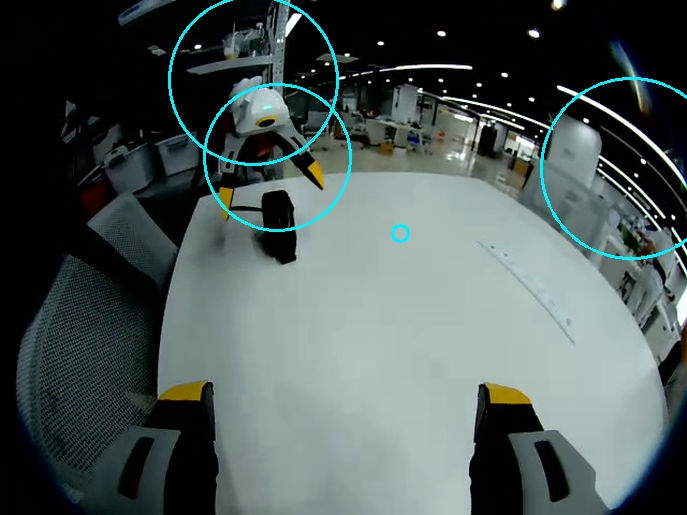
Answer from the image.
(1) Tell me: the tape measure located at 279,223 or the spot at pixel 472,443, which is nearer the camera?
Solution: The spot at pixel 472,443
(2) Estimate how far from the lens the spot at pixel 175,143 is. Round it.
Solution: Around 82 cm
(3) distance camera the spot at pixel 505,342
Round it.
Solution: Around 24 cm
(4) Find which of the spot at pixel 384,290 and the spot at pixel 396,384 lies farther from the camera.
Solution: The spot at pixel 384,290
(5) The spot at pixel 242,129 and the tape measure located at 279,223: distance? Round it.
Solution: Around 15 cm
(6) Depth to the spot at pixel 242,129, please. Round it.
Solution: Around 24 cm
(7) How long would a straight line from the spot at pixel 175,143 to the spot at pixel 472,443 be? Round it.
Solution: Around 153 cm
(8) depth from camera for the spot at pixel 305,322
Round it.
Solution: Around 25 cm
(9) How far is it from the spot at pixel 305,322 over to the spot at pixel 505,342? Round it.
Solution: Around 26 cm
